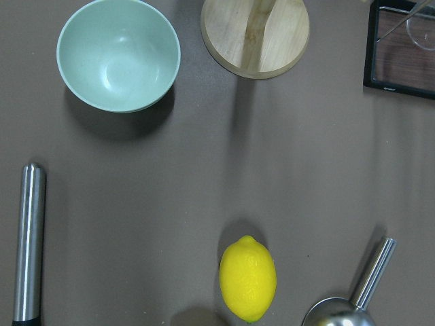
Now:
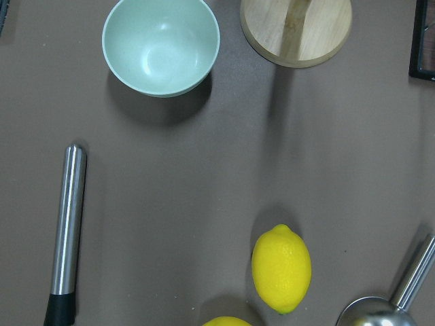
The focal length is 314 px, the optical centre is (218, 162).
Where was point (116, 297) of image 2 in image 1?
[84, 317]
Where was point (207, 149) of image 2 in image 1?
[172, 162]
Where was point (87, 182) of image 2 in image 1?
[47, 201]
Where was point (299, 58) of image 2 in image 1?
[260, 70]
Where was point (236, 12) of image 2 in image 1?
[196, 22]
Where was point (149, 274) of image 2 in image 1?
[117, 291]
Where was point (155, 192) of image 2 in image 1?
[120, 208]
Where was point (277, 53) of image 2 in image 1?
[239, 65]
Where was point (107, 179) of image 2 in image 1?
[69, 197]
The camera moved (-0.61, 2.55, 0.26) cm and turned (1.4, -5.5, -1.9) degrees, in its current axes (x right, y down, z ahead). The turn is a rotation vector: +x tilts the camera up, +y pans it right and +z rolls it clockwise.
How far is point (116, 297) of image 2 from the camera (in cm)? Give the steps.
Same point in image 1: (84, 317)
Lens distortion: small
Without the rotation = (84, 317) rotated by (-1.4, 5.5, 1.9) degrees = (112, 317)
Shift in y = 317 − 297 = 20 px
Pixels from centre = 317 − 162 = 155 px
Depth = (focal length × move down − pixels from centre × move ahead) ÷ shift = (314 × 2.55 − 155 × 0.26) ÷ 20 = (800.7 − 40.3) ÷ 20 = 760.4 ÷ 20 = 38.0 cm
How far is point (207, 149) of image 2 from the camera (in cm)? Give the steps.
Same point in image 1: (172, 162)
Lens distortion: small
Without the rotation = (172, 162) rotated by (-1.4, 5.5, 1.9) degrees = (202, 169)
Shift in y = 169 − 149 = 20 px
Pixels from centre = 169 − 162 = 7 px
Depth = (focal length × move down − pixels from centre × move ahead) ÷ shift = (314 × 2.55 − 7 × 0.26) ÷ 20 = (800.7 − 1.82) ÷ 20 = 798.88 ÷ 20 = 39.9 cm
